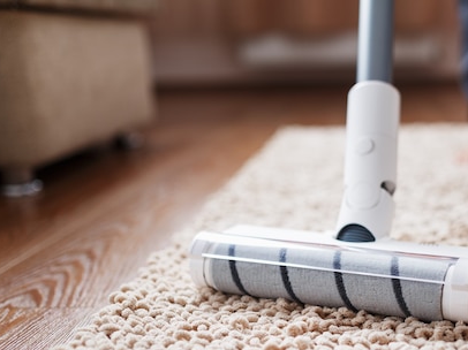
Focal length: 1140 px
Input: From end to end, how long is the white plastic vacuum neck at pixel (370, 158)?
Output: 13.1 centimetres
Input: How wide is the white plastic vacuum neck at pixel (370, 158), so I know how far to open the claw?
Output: 4.3 centimetres
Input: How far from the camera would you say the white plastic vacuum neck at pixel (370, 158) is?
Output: 94.5 centimetres
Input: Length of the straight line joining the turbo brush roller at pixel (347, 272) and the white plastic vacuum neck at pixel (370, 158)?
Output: 11.1 centimetres
